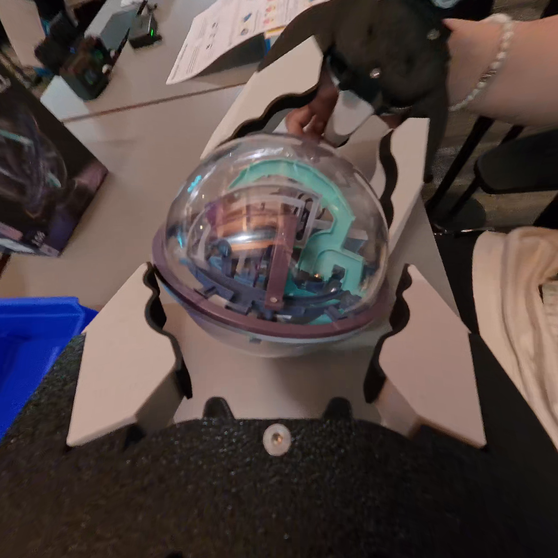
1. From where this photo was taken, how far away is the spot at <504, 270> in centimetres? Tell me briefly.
I'd estimate 27.4 centimetres.
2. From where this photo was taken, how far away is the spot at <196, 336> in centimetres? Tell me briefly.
I'd estimate 25.2 centimetres.
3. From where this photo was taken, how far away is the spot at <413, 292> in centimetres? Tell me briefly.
I'd estimate 10.1 centimetres.
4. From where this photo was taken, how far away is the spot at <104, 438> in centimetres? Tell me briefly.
I'd estimate 5.4 centimetres.
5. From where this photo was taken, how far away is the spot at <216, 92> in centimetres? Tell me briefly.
I'd estimate 43.5 centimetres.
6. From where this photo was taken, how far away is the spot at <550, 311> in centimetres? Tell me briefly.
I'd estimate 23.7 centimetres.
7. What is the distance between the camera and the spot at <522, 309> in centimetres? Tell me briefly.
Its depth is about 25.0 centimetres.
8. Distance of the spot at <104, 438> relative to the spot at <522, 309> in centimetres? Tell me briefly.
It comes to 35.8 centimetres.
